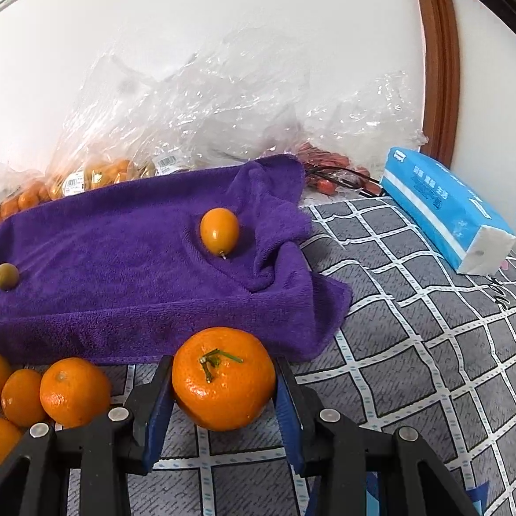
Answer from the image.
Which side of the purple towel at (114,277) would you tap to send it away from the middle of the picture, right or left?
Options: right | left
right
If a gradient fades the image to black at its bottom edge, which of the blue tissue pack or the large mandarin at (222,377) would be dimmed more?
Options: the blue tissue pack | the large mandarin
the large mandarin
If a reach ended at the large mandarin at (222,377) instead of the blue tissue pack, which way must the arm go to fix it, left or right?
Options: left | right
right
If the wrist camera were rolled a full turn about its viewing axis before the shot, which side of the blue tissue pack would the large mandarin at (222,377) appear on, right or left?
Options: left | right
left
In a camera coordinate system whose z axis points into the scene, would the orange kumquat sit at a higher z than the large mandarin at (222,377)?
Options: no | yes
yes
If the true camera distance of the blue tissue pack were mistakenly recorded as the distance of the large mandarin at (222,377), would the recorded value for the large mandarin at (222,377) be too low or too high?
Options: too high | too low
too high
